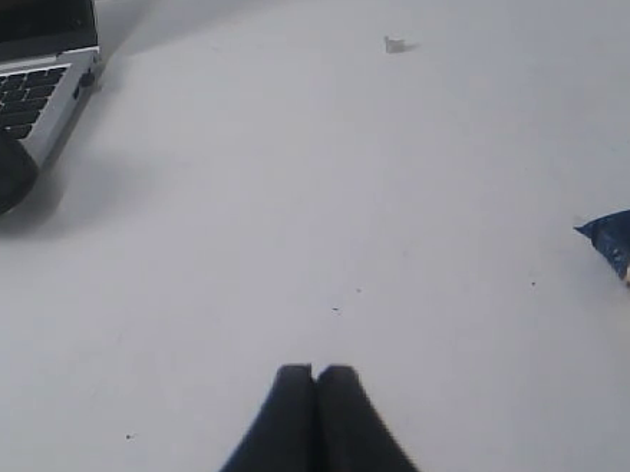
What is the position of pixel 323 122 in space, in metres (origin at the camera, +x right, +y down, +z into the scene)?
(0.006, -0.074, 0.462)

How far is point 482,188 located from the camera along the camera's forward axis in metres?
0.381

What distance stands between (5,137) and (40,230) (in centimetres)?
6.1

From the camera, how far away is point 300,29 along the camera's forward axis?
0.589 metres

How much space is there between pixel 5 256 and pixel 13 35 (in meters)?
0.257

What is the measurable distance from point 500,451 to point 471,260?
10.4 cm

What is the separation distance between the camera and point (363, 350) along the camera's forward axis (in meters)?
0.305

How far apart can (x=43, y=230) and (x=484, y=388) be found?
0.273 meters

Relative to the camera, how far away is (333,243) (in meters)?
0.364

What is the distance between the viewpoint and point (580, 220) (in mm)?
348

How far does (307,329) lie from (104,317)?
0.105 meters

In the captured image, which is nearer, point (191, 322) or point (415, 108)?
point (191, 322)

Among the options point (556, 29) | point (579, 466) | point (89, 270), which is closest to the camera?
point (579, 466)

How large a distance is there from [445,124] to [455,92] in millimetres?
39

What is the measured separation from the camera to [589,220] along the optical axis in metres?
0.347

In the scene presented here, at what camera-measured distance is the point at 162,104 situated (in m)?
0.522

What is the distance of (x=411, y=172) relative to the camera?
0.402 metres

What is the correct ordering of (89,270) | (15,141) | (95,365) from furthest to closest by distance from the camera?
1. (15,141)
2. (89,270)
3. (95,365)

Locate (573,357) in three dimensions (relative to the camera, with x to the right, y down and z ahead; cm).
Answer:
(10.3, 4.9, 28.5)

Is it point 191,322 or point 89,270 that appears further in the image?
point 89,270

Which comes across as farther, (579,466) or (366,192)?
(366,192)

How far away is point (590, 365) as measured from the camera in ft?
0.924

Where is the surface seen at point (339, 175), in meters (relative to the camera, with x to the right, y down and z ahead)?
(0.014, -0.035, 0.412)
